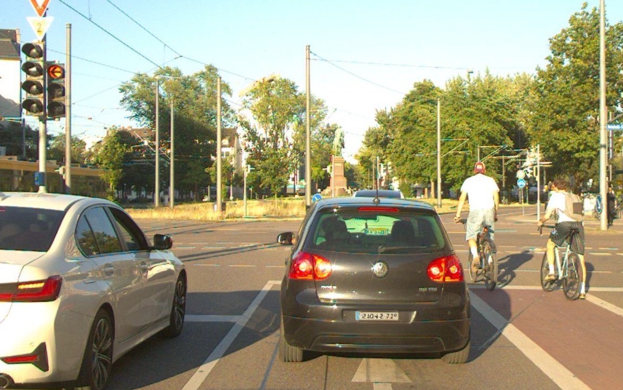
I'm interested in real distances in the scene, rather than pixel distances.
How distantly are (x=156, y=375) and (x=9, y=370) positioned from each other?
189cm

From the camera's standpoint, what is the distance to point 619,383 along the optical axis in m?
7.10

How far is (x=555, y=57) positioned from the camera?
2805 inches

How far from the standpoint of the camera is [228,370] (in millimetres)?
7595

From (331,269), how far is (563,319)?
14.2 feet

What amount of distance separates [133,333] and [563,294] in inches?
319

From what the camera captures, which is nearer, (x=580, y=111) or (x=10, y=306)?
(x=10, y=306)

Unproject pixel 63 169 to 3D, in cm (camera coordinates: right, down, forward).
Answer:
(-1486, -148, 5405)

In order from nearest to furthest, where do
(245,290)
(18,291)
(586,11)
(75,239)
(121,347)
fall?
(18,291) < (75,239) < (121,347) < (245,290) < (586,11)

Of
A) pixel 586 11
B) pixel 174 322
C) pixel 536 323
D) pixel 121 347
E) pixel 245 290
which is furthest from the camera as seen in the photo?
pixel 586 11

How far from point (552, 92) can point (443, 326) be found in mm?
64408

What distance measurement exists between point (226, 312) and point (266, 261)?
24.5 ft

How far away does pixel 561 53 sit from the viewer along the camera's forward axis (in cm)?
7088

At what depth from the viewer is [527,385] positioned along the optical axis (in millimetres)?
7107

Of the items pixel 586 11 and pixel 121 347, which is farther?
pixel 586 11

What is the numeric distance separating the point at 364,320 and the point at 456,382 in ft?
2.98

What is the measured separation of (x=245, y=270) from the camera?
54.5ft

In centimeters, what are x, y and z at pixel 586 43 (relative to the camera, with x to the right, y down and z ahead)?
(1901, -999, 5973)

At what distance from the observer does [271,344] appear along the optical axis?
8.89 metres

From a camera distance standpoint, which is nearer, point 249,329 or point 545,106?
point 249,329

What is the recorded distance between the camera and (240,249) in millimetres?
21592

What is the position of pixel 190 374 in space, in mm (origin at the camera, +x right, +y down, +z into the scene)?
(-1017, 1438, 7527)

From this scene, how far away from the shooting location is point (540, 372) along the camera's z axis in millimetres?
7649
